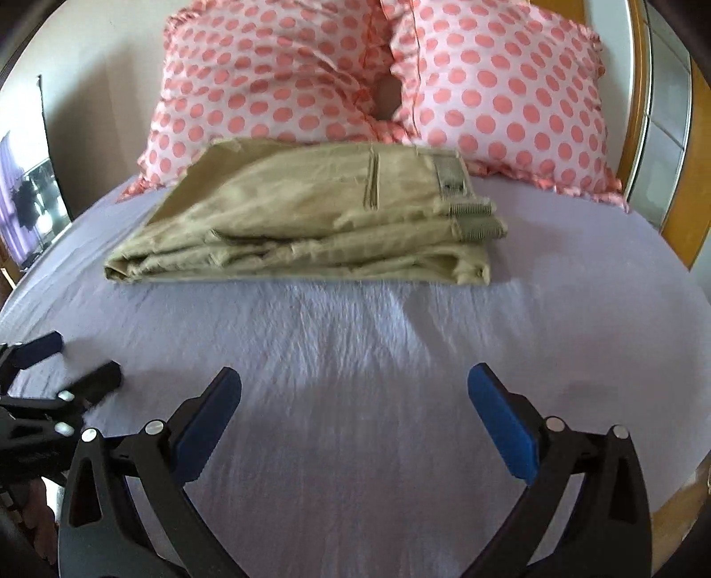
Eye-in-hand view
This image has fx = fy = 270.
1. Tell me how far into the scene pixel (520,377) sits, measured from the camera.
a) 1.3 inches b) 2.5 inches c) 4.7 inches d) 9.0 inches
c)
2. Can you tell if pixel (287,75) is more than 8 inches away from the camera?
a) Yes b) No
a)
3. need distance pixel (287,75) to pixel (505,417)
a) 34.7 inches b) 18.8 inches c) 10.1 inches
b)
